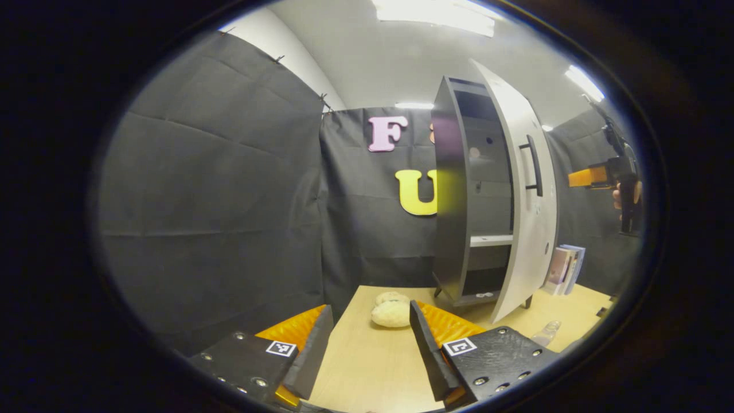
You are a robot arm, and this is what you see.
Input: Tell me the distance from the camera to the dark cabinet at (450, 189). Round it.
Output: That's 0.6 m.
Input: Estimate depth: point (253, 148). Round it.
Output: Point (253, 148) sits about 0.7 m away.
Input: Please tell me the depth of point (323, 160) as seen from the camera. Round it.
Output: 1.2 m.
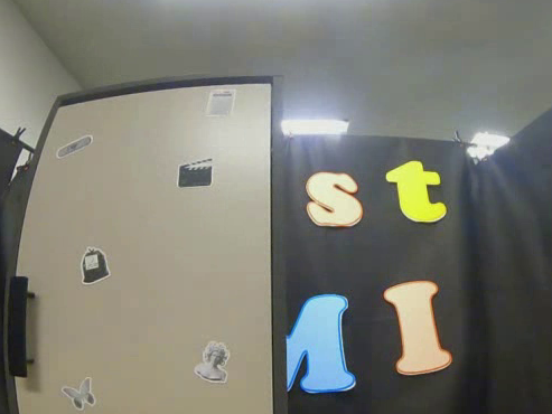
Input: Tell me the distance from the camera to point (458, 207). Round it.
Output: That's 1.2 m.
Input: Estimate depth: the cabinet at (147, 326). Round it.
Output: The cabinet at (147, 326) sits about 0.4 m away.
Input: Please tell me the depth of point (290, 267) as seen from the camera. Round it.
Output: 1.0 m.
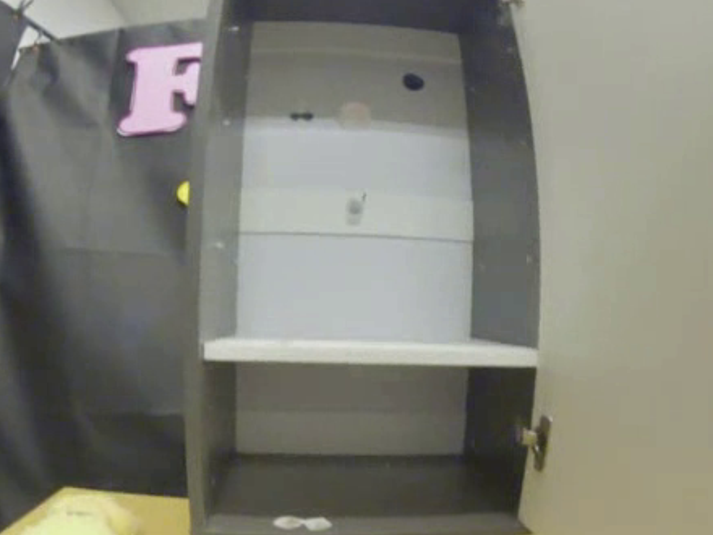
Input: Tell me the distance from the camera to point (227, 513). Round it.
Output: That's 0.5 m.
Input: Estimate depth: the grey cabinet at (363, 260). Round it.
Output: The grey cabinet at (363, 260) sits about 0.8 m away.
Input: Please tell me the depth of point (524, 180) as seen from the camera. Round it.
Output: 0.6 m.
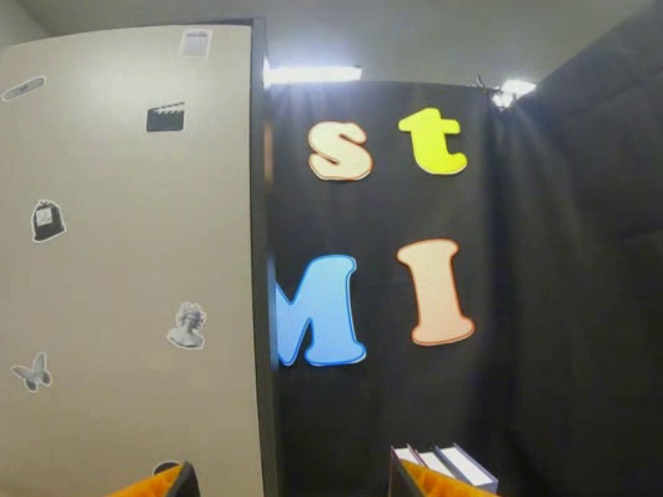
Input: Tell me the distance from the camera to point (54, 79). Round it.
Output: That's 0.4 m.
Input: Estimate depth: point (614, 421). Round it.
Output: Point (614, 421) sits about 0.6 m away.
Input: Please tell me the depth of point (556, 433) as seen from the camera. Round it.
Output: 0.7 m.
